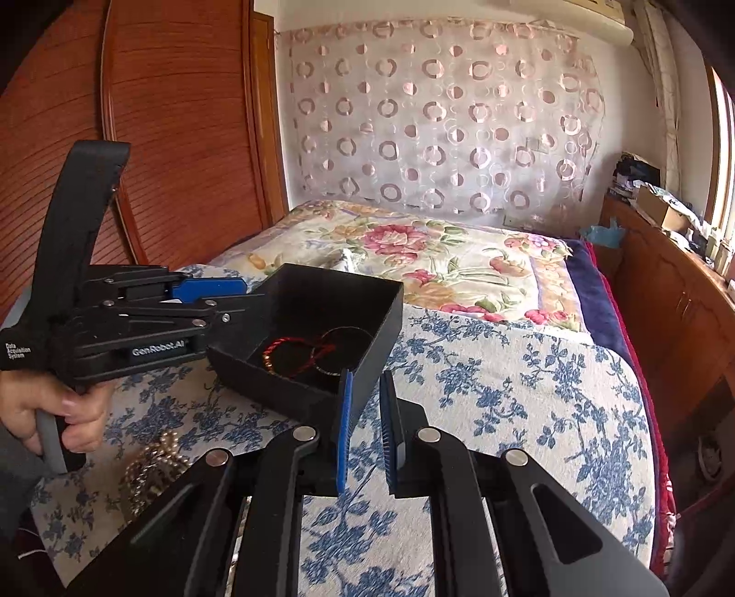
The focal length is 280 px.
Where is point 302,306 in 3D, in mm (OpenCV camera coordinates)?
(-66, -3, 288)

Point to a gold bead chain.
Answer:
(156,464)

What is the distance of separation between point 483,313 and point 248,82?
135.2 centimetres

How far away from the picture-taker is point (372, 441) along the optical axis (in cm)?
18.7

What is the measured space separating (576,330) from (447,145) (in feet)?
4.983

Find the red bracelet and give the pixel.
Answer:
(278, 352)

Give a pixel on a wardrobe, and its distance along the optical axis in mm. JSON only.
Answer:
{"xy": [175, 138], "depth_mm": 696}

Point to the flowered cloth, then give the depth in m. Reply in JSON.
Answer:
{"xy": [506, 391], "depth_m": 0.211}

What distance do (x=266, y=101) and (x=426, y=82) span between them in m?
1.161

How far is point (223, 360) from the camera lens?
7.38 inches

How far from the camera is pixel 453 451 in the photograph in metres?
0.068

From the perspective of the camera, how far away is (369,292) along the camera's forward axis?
253 mm

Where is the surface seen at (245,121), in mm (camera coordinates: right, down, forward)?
(-545, -847, 984)

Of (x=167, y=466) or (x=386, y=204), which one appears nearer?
(x=167, y=466)

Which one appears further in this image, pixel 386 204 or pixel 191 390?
pixel 386 204

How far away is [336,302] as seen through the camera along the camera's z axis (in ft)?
0.892

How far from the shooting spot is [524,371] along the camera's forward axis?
224mm

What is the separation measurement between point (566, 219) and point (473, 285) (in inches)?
54.62

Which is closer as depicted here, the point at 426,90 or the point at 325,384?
the point at 325,384

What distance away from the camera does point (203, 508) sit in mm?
45

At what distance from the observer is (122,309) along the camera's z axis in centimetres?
10.2
